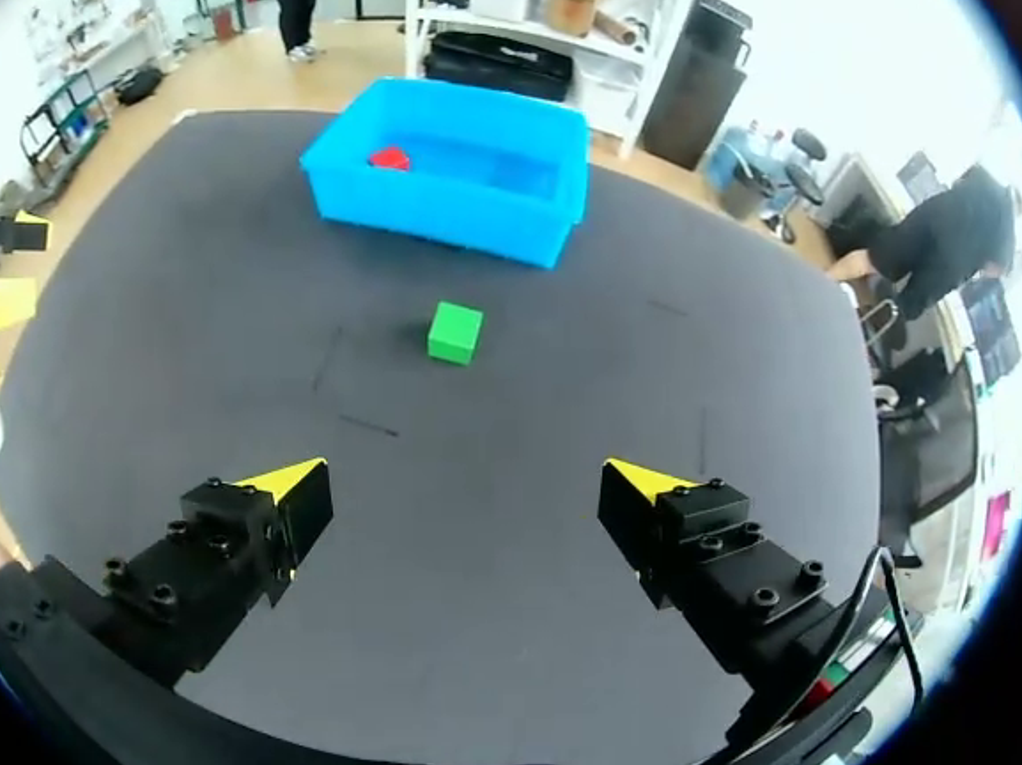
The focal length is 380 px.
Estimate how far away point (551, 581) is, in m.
0.204
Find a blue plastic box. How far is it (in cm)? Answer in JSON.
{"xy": [445, 126], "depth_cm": 36.5}
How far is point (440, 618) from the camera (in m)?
0.186
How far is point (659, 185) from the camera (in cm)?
157.8
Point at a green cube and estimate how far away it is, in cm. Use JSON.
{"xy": [452, 340], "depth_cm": 24.4}
